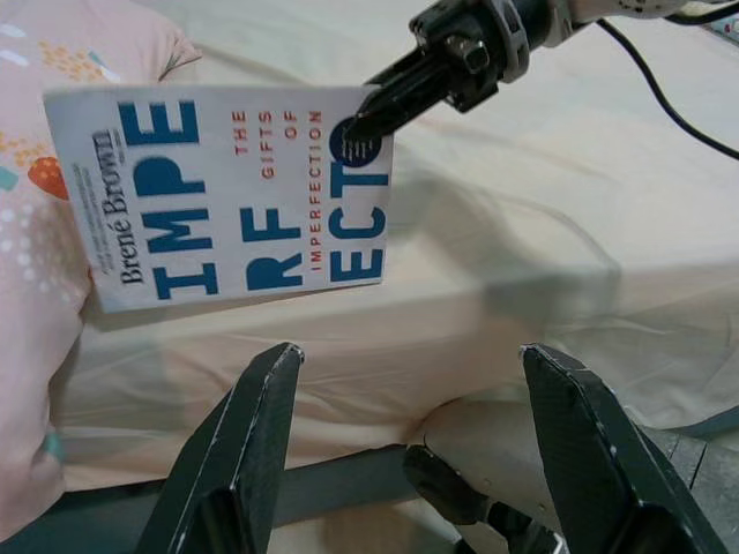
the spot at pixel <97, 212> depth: 261 mm.
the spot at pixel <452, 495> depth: 389 mm.
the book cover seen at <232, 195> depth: 279 mm.
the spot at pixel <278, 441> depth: 93 mm.
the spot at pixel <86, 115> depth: 238 mm.
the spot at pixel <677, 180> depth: 460 mm.
